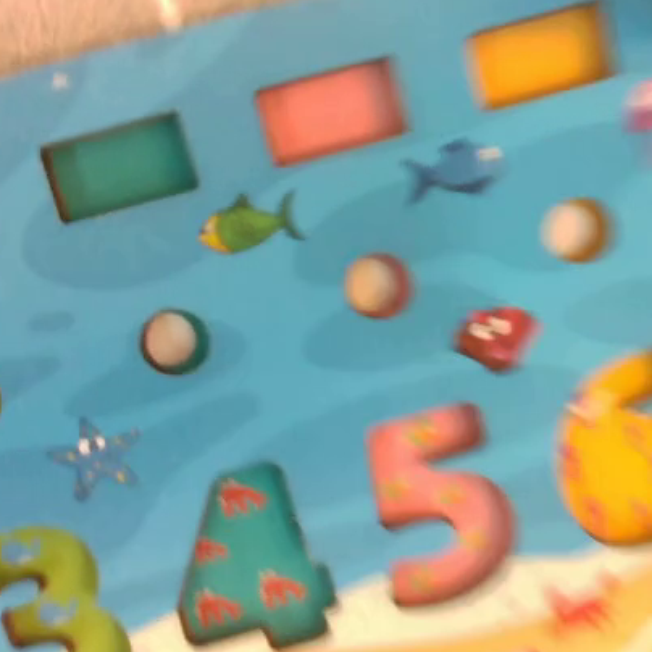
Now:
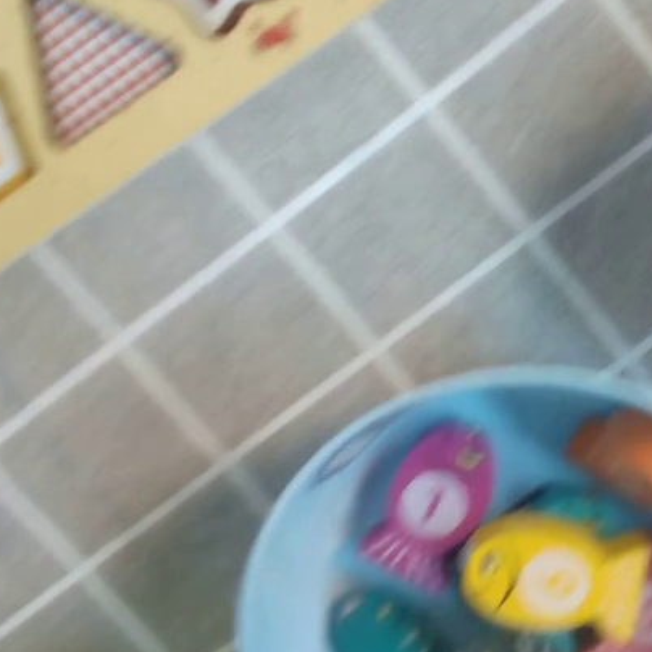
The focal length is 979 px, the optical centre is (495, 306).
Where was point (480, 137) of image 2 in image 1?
out of view
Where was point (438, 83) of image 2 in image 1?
out of view
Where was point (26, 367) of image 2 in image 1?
out of view
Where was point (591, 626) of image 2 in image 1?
out of view
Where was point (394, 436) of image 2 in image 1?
out of view
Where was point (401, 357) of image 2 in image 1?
out of view
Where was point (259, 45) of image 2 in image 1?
out of view
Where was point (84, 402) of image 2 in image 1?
out of view
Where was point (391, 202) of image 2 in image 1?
out of view
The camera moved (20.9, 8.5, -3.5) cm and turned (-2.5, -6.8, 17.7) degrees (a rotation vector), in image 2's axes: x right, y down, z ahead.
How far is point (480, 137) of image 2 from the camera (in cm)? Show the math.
In image 1: out of view, so can't triangulate
Depth by eye ≈ 23.1 cm
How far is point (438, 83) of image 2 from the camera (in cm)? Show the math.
In image 1: out of view, so can't triangulate
Depth by eye ≈ 22.9 cm
